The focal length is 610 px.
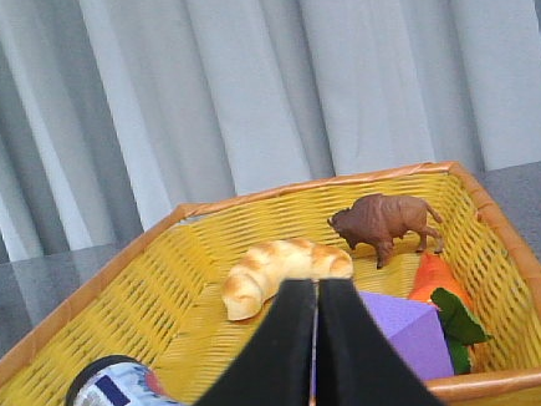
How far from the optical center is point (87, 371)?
0.34m

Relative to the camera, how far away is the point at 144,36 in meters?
0.77

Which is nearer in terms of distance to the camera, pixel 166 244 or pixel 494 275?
pixel 494 275

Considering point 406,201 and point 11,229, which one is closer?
point 406,201

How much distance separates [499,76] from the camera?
2.329ft

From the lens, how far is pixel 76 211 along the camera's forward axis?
2.755 feet

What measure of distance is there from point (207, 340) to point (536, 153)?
0.49 metres

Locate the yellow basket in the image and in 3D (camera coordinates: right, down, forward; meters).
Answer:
(519, 264), at (0.133, 0.033, 0.321)

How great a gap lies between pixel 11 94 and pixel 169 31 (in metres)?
0.23

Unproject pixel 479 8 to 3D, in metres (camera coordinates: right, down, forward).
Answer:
(0.242, -0.226, 0.688)

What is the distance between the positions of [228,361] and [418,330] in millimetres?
187

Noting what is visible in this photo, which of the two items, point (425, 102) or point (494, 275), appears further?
point (425, 102)

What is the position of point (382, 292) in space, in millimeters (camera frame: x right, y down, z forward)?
(87, 69, 476)

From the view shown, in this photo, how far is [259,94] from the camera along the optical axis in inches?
29.68

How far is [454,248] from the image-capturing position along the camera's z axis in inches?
18.55

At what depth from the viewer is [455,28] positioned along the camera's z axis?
2.341ft

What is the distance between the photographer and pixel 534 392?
0.22m
